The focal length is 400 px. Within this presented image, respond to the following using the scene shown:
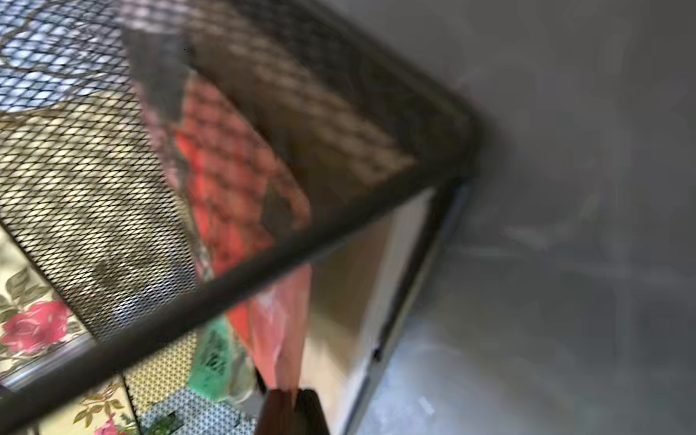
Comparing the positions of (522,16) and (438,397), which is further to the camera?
(438,397)

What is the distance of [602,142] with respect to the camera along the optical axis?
0.050 m

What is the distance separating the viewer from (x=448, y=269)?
80mm

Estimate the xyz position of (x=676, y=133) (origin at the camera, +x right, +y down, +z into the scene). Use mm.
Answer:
(31, -8, 44)

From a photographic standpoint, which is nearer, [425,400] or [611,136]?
[611,136]

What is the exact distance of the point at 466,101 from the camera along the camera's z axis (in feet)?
0.198

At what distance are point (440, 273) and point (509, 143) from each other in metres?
0.032

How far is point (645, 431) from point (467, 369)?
3.1 cm

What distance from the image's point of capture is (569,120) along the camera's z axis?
0.051 m

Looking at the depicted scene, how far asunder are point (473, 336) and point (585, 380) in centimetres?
2.0

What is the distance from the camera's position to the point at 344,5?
6.9 centimetres

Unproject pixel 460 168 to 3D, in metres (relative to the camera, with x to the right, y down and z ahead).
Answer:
(0.016, -0.007, 0.061)

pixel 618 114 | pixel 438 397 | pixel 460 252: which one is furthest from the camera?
pixel 438 397

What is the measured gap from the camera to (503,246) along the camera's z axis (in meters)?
0.068

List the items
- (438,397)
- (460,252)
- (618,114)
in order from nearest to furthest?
(618,114) < (460,252) < (438,397)

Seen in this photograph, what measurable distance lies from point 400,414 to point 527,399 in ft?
0.188

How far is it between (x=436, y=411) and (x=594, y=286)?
6.3 centimetres

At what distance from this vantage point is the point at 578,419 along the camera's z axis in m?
0.073

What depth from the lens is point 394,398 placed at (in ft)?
0.417

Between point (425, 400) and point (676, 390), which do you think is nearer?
point (676, 390)

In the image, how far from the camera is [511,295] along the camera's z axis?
0.234 ft

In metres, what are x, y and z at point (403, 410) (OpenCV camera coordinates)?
(0.015, 0.052, 0.126)
